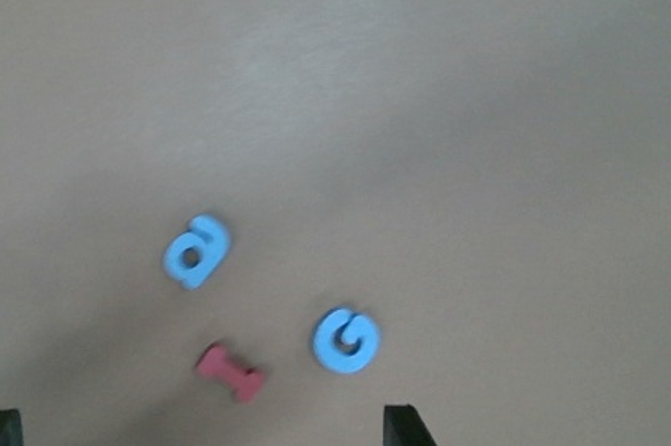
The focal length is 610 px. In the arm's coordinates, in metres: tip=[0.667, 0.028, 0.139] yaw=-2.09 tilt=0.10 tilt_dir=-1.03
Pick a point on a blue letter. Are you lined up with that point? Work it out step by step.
Blue letter: pixel (208, 239)
Where the gripper would land: (207, 305)
Offset right in the picture ~ 0.000 m
Offset up in the picture ~ 0.034 m
Picture right, in the arm's axes = (cos(yaw), sin(yaw)) = (cos(-2.09), sin(-2.09)) = (-0.496, -0.868)
Picture up, in the arm's axes = (-sin(yaw), cos(yaw)) = (0.868, -0.496)
Move = offset right * picture right + offset up * picture up = 0.000 * (-0.496, -0.868) + 0.034 * (0.868, -0.496) = (0.030, -0.017) m
Goal = tip + move = (0.667, 0.028) + (0.030, -0.017) = (0.697, 0.011) m
Length of the move = sqrt(0.030**2 + (-0.017)**2) = 0.034 m
Lined up (within 0.02 m)? 0.034 >= 0.02, so no
